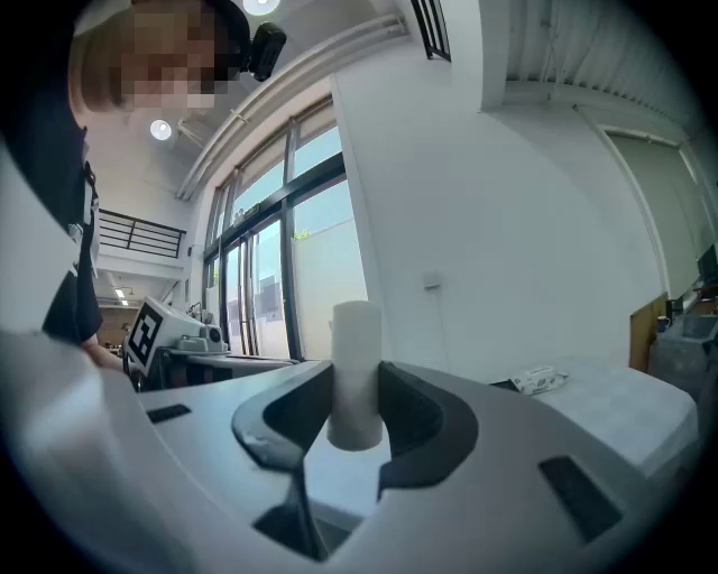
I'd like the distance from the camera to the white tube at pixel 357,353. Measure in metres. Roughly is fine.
That's 0.1 metres.

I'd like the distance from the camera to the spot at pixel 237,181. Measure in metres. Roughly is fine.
That's 2.6 metres.

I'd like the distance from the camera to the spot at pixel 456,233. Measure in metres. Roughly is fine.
That's 0.8 metres.

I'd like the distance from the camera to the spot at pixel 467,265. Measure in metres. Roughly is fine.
That's 0.8 metres.

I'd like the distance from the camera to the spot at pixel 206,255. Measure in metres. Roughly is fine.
That's 2.6 metres.

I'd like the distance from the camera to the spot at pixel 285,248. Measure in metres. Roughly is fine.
That's 1.7 metres.

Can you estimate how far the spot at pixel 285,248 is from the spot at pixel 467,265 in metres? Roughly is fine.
Roughly 1.7 metres.

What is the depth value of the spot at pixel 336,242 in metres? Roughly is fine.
Approximately 1.5 metres.

